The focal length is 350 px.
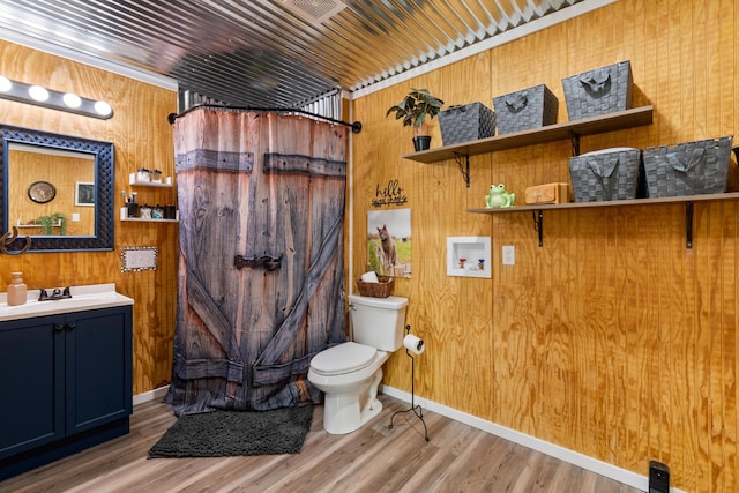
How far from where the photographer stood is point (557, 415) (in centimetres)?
203

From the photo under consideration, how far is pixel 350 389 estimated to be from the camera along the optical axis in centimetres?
225

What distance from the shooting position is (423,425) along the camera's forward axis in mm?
2387

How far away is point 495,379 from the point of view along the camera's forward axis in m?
2.25

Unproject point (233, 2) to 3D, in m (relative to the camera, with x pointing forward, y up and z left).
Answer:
(1.89, 1.33, 0.74)

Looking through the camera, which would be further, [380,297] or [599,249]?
[380,297]

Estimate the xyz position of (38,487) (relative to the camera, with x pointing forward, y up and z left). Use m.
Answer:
(1.77, -1.23, 1.69)

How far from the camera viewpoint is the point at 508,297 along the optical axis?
7.20 ft

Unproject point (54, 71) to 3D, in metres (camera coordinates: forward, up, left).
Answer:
(2.31, 1.17, 2.09)

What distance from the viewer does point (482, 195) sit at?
2301 mm

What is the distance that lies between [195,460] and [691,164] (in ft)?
9.37

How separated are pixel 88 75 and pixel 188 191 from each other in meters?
1.04

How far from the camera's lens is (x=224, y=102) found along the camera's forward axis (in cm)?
317

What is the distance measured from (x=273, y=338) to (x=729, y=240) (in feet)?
8.65

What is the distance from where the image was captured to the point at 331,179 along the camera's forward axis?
2.82 metres

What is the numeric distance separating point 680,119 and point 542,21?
3.05ft

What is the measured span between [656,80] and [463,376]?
79.3 inches

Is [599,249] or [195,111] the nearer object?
[599,249]

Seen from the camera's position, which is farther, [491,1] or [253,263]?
[253,263]

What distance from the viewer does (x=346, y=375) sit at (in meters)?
2.21

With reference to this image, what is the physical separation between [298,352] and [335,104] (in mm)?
2082
